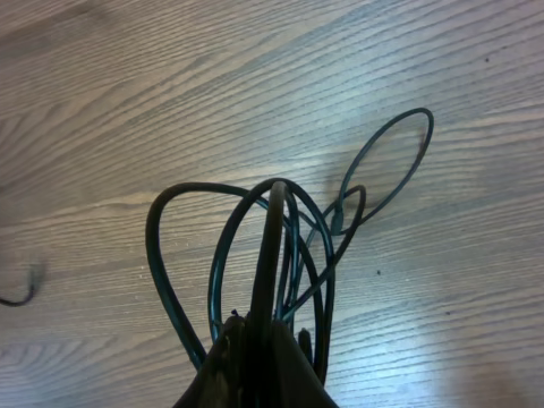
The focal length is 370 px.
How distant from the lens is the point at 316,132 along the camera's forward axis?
35.7 cm

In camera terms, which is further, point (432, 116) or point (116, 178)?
point (116, 178)

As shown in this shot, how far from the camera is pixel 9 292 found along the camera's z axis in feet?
1.536

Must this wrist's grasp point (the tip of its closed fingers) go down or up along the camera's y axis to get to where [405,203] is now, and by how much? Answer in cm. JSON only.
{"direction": "up", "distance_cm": 3.5}

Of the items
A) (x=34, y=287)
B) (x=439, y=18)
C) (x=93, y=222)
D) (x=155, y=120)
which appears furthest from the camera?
(x=34, y=287)

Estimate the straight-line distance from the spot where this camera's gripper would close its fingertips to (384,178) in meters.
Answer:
0.284

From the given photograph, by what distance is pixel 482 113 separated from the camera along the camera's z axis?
0.325 meters

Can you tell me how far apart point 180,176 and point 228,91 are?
10.3 cm

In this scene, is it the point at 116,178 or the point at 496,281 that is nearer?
the point at 496,281

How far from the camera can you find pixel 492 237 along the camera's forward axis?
33.9 centimetres

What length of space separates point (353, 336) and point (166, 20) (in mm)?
377

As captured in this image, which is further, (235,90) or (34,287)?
(34,287)

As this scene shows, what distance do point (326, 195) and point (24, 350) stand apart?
1.471 ft

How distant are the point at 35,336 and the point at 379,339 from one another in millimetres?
429

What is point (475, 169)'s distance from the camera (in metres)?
0.333

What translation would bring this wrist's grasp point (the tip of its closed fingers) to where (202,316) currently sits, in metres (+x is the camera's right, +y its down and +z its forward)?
(-0.077, 0.093, 0.320)

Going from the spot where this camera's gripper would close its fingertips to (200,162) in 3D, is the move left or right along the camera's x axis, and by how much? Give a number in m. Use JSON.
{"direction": "left", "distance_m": 0.074}

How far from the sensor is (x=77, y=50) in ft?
1.298

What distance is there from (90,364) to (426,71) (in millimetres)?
506

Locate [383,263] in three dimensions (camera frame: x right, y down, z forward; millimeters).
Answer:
(110, 58, 363)

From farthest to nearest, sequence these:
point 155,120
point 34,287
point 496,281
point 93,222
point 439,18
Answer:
point 34,287, point 93,222, point 155,120, point 496,281, point 439,18

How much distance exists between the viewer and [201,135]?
381 mm

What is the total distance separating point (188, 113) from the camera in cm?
38.1

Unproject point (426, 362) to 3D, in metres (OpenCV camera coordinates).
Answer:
(0.155, 0.159, 0.370)

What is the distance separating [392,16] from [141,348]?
1.466ft

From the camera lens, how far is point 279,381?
63 mm

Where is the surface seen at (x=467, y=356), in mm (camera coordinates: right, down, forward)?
(191, 149, 361)
